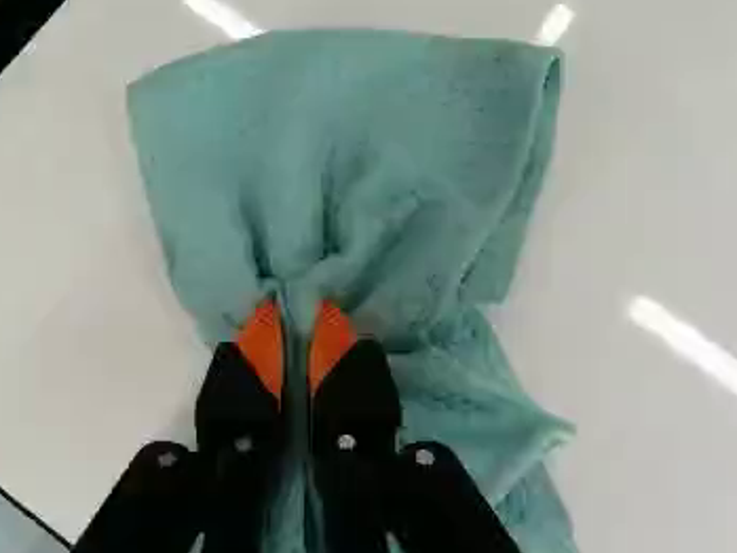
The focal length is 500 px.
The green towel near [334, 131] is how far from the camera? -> 7.7 inches
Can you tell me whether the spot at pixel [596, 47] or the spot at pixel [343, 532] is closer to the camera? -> The spot at pixel [343, 532]
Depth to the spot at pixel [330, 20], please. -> 9.0 inches
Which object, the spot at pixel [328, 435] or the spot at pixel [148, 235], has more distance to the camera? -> The spot at pixel [148, 235]
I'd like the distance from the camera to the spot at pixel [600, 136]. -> 9.5 inches
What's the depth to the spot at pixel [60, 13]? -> 8.2 inches
